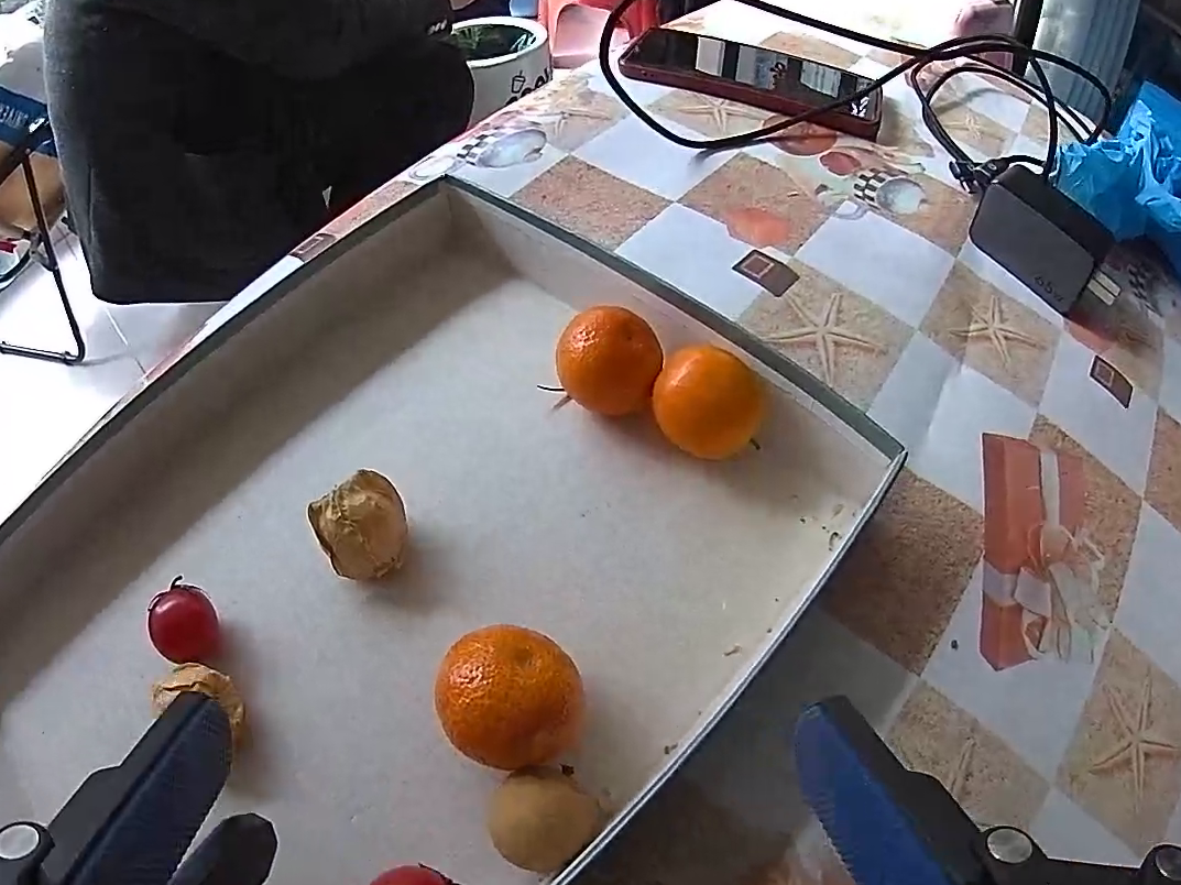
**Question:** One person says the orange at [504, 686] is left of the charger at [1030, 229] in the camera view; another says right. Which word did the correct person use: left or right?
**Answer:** left

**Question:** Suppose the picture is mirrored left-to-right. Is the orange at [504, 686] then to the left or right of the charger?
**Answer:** right

